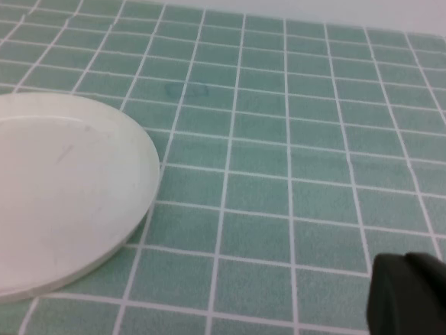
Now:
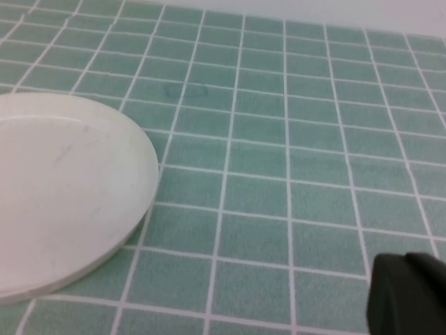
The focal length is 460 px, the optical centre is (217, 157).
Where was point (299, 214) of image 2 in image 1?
[301, 212]
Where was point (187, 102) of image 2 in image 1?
[188, 102]
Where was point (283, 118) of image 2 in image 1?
[284, 116]
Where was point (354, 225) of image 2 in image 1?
[356, 223]
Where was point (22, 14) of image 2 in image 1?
[23, 14]
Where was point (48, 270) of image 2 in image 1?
[50, 269]
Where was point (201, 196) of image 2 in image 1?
[203, 194]
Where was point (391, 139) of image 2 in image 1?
[392, 137]
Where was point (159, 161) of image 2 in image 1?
[161, 160]
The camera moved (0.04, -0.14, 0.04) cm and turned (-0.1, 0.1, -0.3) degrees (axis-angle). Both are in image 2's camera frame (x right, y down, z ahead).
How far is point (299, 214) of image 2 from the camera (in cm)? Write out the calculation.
Same point in image 1: (301, 212)
Lens distortion: small
With the camera's turn undone = (301, 212) rotated by (0.1, -0.1, 0.3) degrees = (300, 212)
Parallax in y = 212 - 214 = -2 px, too small to triangulate
Depth ≈ 32.9 cm
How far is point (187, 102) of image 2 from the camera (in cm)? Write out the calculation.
Same point in image 1: (188, 102)
Lens distortion: small
With the camera's turn undone = (188, 102) rotated by (0.1, -0.1, 0.3) degrees = (187, 101)
Parallax in y = 101 - 102 = -1 px, too small to triangulate
Depth ≈ 42.3 cm
